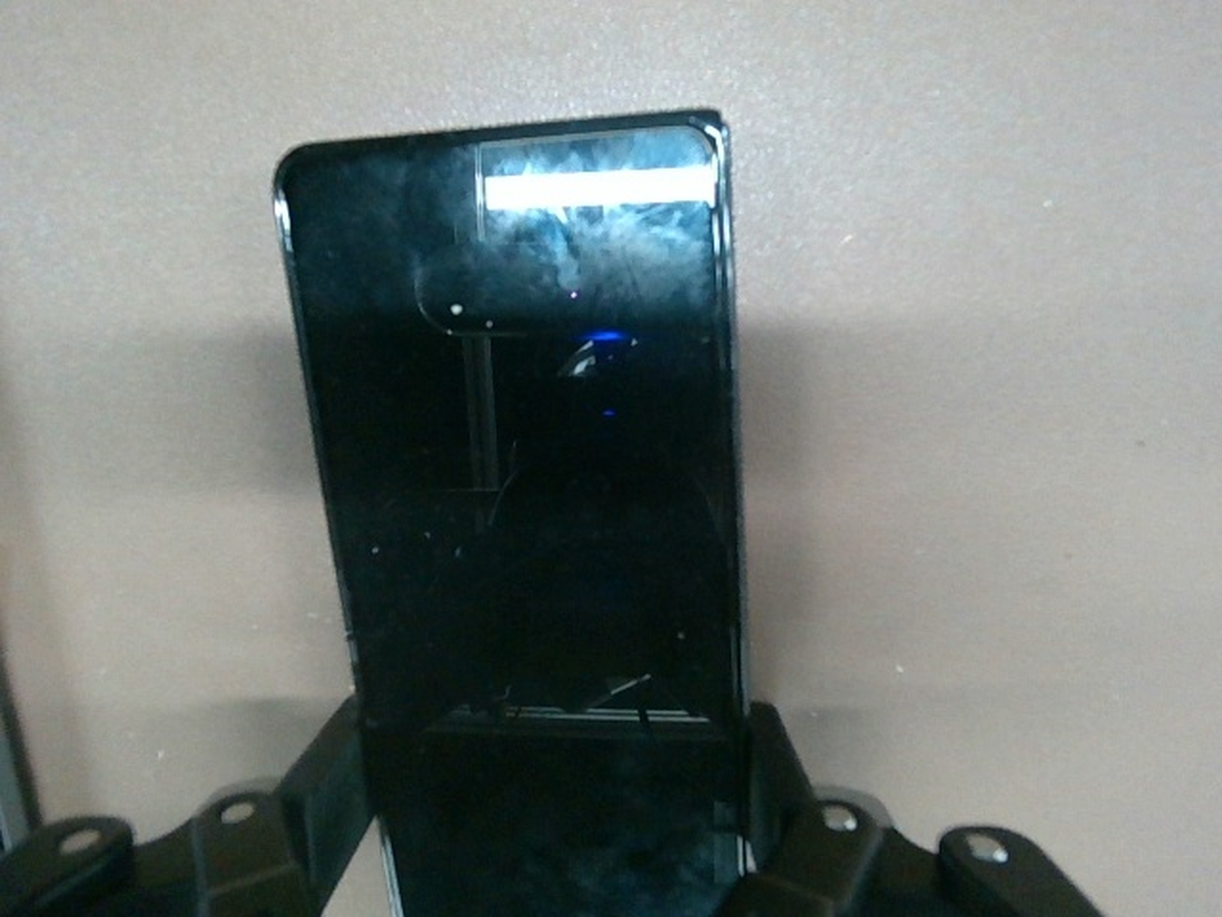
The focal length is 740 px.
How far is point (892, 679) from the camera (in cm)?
14.5
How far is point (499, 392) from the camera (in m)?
0.121
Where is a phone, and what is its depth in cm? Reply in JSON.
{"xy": [516, 291], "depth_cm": 11.7}
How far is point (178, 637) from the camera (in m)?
0.144
